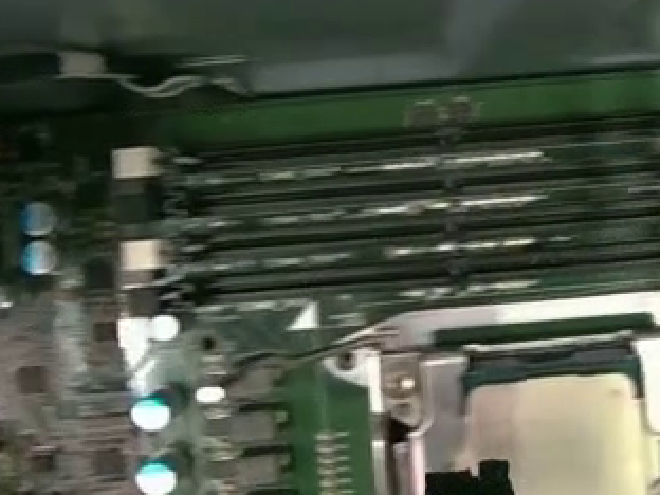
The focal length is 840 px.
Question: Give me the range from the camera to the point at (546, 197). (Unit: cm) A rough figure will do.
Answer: around 19 cm

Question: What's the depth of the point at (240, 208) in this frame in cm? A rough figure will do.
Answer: around 20 cm

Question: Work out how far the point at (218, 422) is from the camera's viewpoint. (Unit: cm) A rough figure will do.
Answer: around 21 cm

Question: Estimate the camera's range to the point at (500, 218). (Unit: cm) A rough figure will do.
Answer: around 20 cm

